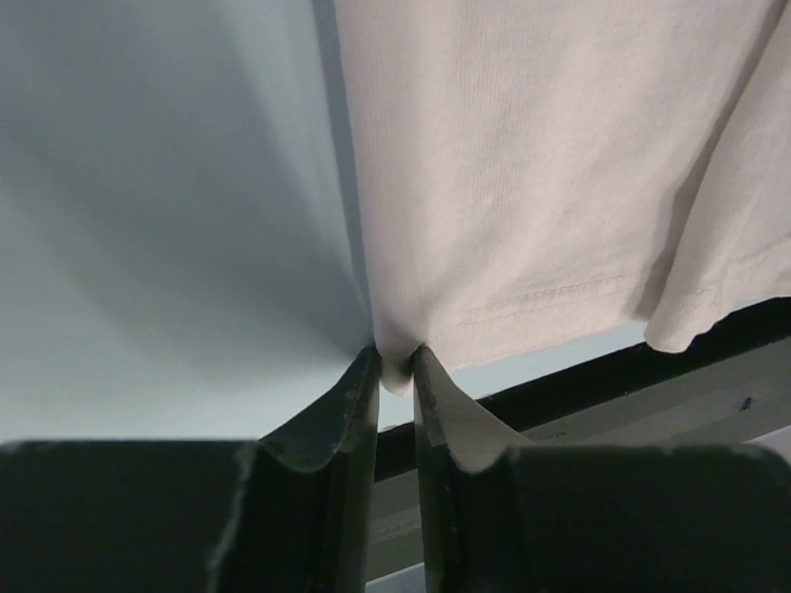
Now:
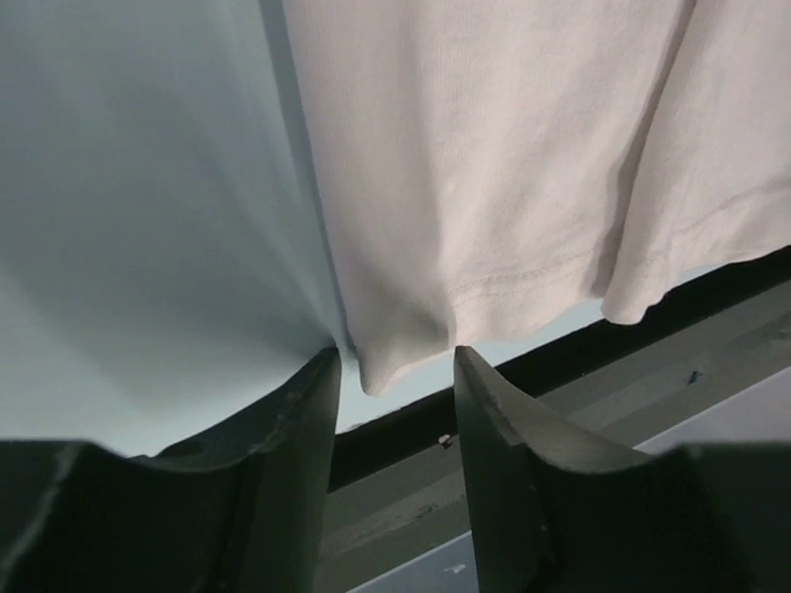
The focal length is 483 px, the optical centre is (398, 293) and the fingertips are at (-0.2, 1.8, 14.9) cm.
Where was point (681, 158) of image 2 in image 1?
[746, 186]
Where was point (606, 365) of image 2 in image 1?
[651, 385]
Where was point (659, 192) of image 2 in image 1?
[717, 219]
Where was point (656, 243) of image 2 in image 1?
[710, 273]
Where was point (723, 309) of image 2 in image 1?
[785, 337]
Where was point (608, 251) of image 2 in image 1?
[657, 275]
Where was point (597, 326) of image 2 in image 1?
[643, 347]
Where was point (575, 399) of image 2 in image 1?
[616, 416]
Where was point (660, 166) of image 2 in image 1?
[721, 193]
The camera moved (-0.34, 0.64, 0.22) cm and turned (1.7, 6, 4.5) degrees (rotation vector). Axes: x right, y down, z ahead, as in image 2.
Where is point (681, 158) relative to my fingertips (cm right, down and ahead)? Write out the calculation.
In image 1: (746, 186)
Lens distortion: small
Corrected for the turn = (746, 186) rotated by (-1.7, -6, -4.5) degrees = (664, 184)
Parallax in y = 184 - 158 = 26 px
Pixels from centre = 184 - 293 = -109 px
Depth = (focal length * move down - pixels from centre * move ahead) / parallax = (483 * 0.64 - (-109) * 0.22) / 26 = (309.12 - (-23.98)) / 26 = 333.1 / 26 = 12.8 cm
Right of the camera = (x - centre x) * depth / focal length = (681 - 398) * 12.8 / 483 = 7.5 cm
Down from the camera = (y - centre y) * depth / focal length = (158 - 293) * 12.8 / 483 = -3.6 cm
Offset = (right, down, depth) - fingertips = (7.5, -3.6, 12.8) - (-0.2, 1.8, 14.9) = (7.7, -5.4, -2.1) cm
Would closing now pinch that exact spot? no
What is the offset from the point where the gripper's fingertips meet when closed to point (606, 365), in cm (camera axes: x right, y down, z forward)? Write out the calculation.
In image 1: (651, 385)
Lens distortion: small
Corrected for the turn = (651, 385) rotated by (-1.7, -6, -4.5) degrees = (597, 378)
Parallax in y = 378 - 365 = 13 px
Pixels from centre = 378 - 293 = 85 px
Depth = (focal length * move down - pixels from centre * move ahead) / parallax = (483 * 0.64 - 85 * 0.22) / 13 = (309.12 - 18.7) / 13 = 290.42 / 13 = 22.3 cm
Right of the camera = (x - centre x) * depth / focal length = (606 - 398) * 22.3 / 483 = 9.6 cm
Down from the camera = (y - centre y) * depth / focal length = (365 - 293) * 22.3 / 483 = 3.3 cm
Offset = (right, down, depth) - fingertips = (9.6, 3.3, 22.3) - (-0.2, 1.8, 14.9) = (9.8, 1.5, 7.4) cm
Would closing now pinch that exact spot? no
